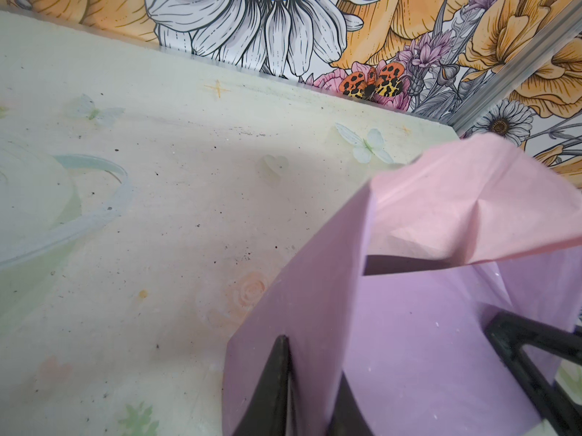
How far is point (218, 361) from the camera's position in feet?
0.65

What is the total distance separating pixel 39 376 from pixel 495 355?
267 mm

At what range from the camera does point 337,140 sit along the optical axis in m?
0.40

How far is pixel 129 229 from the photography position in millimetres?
220

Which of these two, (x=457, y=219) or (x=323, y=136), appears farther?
(x=323, y=136)

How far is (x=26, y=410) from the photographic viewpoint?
0.15 meters

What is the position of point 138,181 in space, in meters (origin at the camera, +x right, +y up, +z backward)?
(-0.146, 0.034, -0.243)

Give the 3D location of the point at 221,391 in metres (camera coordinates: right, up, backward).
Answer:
(-0.051, -0.120, -0.190)

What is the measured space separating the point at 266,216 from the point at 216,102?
0.566 feet

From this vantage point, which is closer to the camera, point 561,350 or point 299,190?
point 561,350

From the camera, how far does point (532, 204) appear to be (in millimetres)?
111

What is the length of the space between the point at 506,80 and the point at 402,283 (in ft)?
2.27

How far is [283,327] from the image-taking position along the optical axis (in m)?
0.09

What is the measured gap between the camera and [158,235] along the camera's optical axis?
0.742 ft

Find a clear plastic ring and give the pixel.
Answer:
(87, 226)

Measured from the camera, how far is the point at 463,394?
11.4cm

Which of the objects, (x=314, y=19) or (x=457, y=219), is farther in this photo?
(x=314, y=19)

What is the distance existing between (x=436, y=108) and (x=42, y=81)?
2.393 ft
